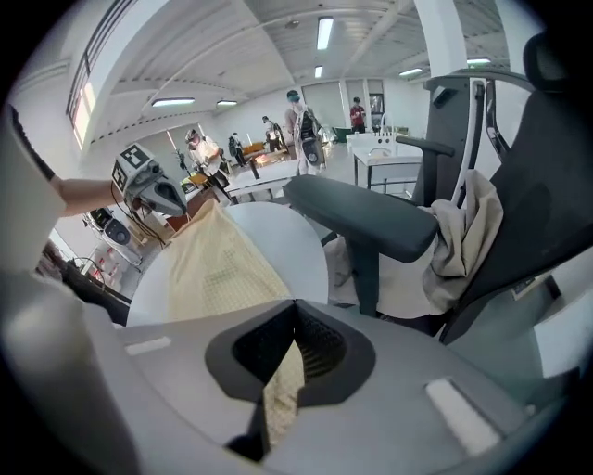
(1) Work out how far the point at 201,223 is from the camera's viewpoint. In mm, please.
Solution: About 372 mm.
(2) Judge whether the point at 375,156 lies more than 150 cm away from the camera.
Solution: No.
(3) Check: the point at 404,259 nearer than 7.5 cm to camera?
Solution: No.
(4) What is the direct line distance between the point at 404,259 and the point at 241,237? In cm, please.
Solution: About 26.7 cm.
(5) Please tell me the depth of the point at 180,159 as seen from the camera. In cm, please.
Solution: About 343.9 cm.
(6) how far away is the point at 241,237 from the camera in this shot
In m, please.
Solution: About 0.272 m.
